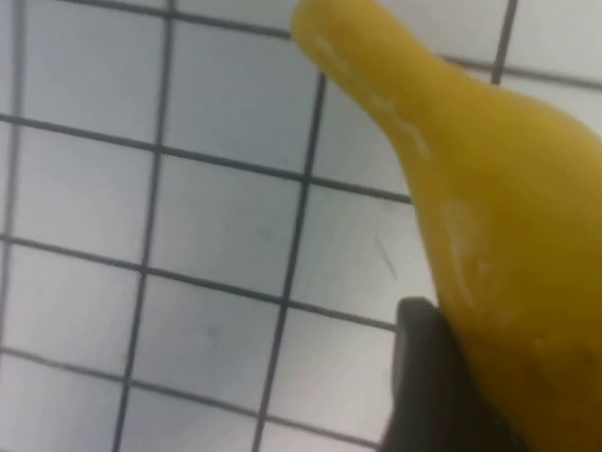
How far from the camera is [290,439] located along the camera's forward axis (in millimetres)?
208

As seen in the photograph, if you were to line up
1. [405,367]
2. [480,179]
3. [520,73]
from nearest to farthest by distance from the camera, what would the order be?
1. [405,367]
2. [480,179]
3. [520,73]

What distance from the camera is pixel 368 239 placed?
0.638 feet

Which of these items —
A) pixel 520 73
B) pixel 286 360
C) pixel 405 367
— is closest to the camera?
pixel 405 367

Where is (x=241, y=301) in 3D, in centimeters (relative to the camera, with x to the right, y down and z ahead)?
(-1.9, 2.4, 20.4)

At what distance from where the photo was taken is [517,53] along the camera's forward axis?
0.178 m

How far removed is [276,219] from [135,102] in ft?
0.186

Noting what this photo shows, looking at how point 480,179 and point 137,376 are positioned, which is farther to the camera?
point 137,376

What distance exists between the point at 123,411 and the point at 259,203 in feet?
0.280

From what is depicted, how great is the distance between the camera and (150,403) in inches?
8.38

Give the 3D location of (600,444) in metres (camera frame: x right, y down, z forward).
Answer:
(0.047, 0.034, 0.102)

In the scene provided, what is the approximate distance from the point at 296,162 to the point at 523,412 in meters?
0.107

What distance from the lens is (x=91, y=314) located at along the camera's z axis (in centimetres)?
21.1

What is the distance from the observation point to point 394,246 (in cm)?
19.4

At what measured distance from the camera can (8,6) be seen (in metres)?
0.195

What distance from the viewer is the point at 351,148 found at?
0.190 metres

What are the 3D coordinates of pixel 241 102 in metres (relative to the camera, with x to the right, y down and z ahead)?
(-0.018, -0.037, 0.192)

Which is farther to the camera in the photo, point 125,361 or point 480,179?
point 125,361

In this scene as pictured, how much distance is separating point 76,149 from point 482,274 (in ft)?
0.462

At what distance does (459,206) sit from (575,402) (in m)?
0.037

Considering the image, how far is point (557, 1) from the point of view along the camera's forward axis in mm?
174

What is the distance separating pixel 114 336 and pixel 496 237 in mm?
143

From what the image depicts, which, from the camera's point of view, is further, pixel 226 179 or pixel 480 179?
pixel 226 179
